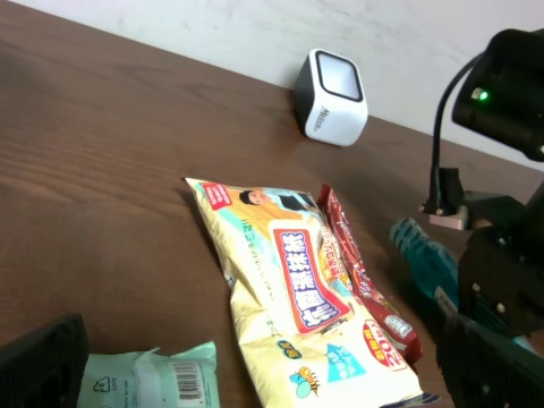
(1) Find the distance between the barcode at (189, 383) and the camera.
A. 20 cm B. 33 cm
Solution: A
(2) i need the depth for the spot at pixel (383, 22)
A. 30 cm B. 56 cm C. 16 cm
Solution: B
(3) Give me the range from the camera to the spot at pixel (461, 128).
A. 72 cm B. 150 cm
Solution: A
(4) Which is closer to where the photo was taken from, the spot at pixel (203, 193) or the spot at pixel (365, 229)?
A. the spot at pixel (203, 193) B. the spot at pixel (365, 229)
Solution: A
(5) what is distance of the spot at pixel (3, 111) to the camera
A. 15 cm B. 32 cm
Solution: B
(6) For the log: distance between the barcode at (189, 383) and the spot at pixel (260, 289)?
A. 4 cm B. 14 cm C. 24 cm D. 8 cm
Solution: D
